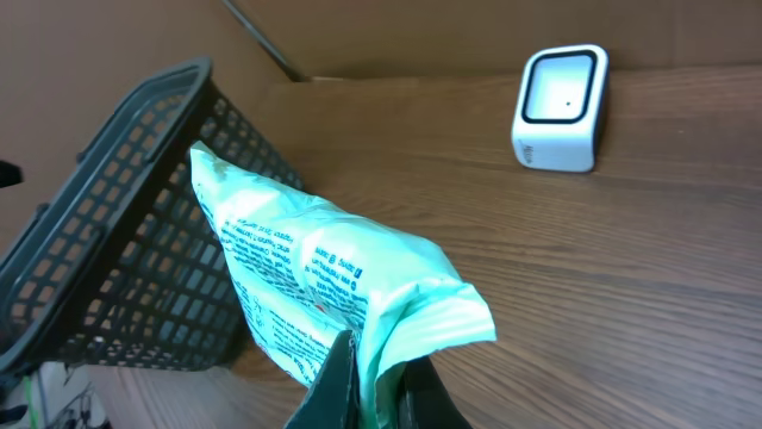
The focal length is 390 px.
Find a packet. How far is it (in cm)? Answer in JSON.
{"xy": [331, 273], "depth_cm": 9.2}
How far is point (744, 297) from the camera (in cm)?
32.4
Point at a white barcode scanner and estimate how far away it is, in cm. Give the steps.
Position in the image: (564, 79)
Opposite edges: (553, 169), (566, 47)
Apparent size = √((566 - 553)² + (169 - 47)²) = 123 px
Real size ≈ 13.8 cm
Depth = focal length × real size / apparent size = 390 × 13.8 / 123 = 43.8 cm
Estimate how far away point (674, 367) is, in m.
0.325
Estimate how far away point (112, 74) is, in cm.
85.6
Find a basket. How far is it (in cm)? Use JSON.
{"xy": [117, 296], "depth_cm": 43.8}
